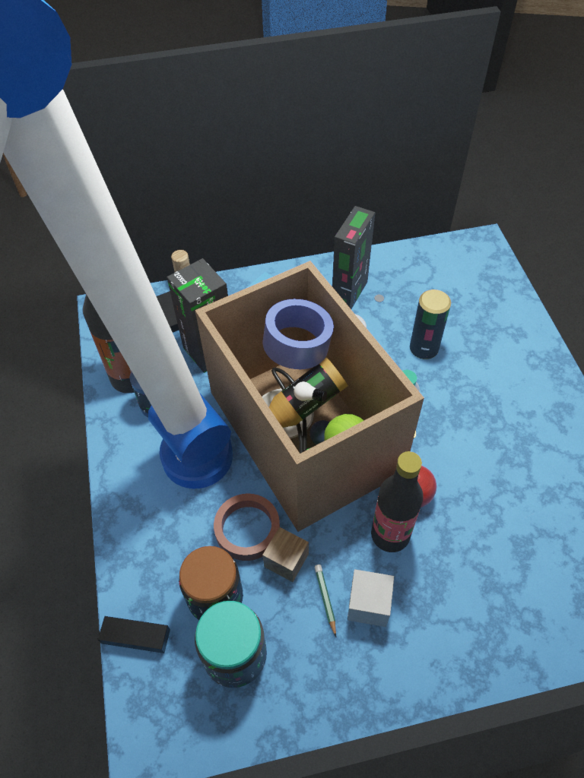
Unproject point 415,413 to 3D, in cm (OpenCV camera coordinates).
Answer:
(17.2, 3.4, 96.6)

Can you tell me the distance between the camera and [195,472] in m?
1.089

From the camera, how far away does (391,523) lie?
96.3cm

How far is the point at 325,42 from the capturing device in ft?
4.143

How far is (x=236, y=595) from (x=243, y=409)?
10.43 inches

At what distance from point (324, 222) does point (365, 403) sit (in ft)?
2.151

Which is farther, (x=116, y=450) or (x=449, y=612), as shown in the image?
(x=116, y=450)

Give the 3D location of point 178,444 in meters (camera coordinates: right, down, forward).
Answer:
(-0.165, 0.080, 1.011)

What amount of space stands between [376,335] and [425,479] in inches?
13.25

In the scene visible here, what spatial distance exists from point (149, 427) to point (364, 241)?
49.3 centimetres

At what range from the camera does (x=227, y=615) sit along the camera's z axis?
0.888 metres

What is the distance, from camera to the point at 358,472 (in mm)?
1018

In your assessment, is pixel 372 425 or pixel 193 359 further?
pixel 193 359

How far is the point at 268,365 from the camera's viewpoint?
1.225 meters

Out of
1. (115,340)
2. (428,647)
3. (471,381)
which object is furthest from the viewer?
(471,381)

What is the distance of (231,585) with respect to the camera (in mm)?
919

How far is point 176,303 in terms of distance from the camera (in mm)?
1153
